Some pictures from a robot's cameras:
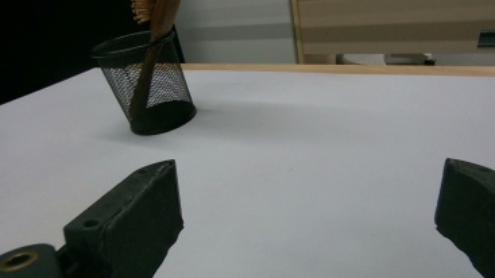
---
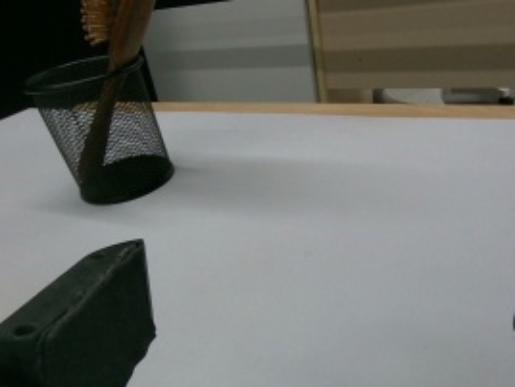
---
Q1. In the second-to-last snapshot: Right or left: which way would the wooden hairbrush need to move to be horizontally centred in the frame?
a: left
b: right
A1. b

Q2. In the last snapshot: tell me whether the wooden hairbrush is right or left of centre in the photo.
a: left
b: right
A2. a

